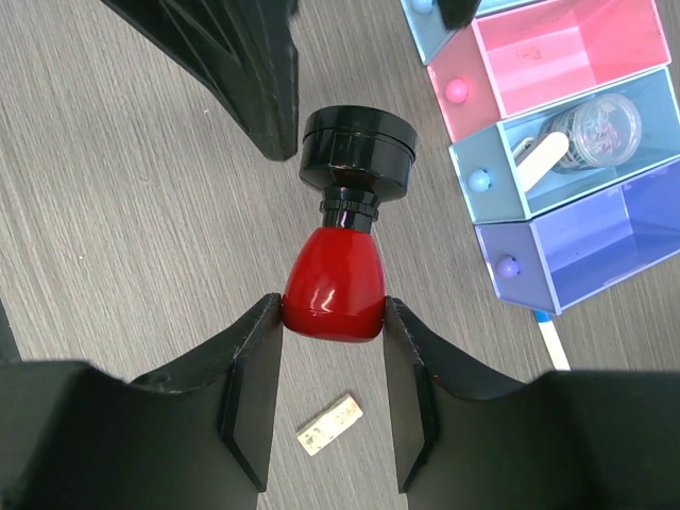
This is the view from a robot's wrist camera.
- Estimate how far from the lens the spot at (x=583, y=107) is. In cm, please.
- roughly 33.9 centimetres
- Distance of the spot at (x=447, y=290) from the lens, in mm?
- roughly 370 millimetres
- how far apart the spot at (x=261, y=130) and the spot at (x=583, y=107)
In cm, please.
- roughly 32.4 centimetres
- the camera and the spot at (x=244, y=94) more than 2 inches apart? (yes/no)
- yes
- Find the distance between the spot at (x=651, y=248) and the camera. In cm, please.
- roughly 36.2 centimetres
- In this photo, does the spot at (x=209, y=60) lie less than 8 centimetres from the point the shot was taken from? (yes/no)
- no
